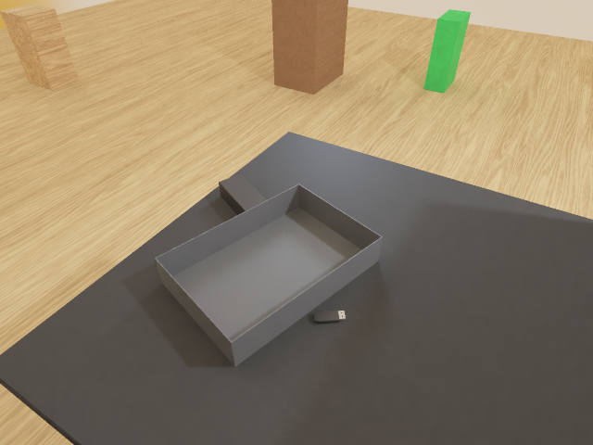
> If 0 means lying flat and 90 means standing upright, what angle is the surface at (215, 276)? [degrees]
0 degrees
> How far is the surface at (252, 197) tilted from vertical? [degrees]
90 degrees
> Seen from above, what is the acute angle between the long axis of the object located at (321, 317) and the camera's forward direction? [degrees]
84 degrees
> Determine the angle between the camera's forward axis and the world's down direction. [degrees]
50 degrees
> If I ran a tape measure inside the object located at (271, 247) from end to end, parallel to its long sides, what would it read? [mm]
286 mm
